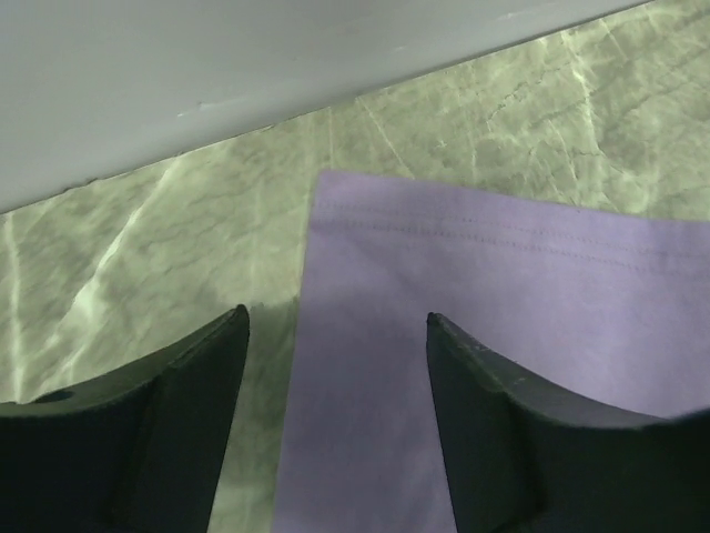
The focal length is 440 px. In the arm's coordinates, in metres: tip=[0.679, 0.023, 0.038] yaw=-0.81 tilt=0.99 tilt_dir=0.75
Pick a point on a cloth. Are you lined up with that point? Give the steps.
Cloth: pixel (592, 299)
Where the gripper would land if lowered vertically: (337, 320)
Gap right in the picture ≈ 0.096 m
Gap up in the picture ≈ 0.008 m
Picture right, in the arm's axes = (cos(yaw), sin(yaw)) = (cos(-0.81), sin(-0.81)) = (0.689, -0.724)
Picture up, in the arm's axes = (-sin(yaw), cos(yaw)) = (0.724, 0.689)
Move = gap right × picture right + gap up × picture up = 0.096 × (0.689, -0.724) + 0.008 × (0.724, 0.689) = (0.072, -0.064) m
Target = tip + move = (0.679, 0.023) + (0.072, -0.064) = (0.751, -0.041) m
Length of the move = √(0.072² + (-0.064)²) = 0.096 m
Lined up (within 0.02 m)? 0.096 ≥ 0.02, so no
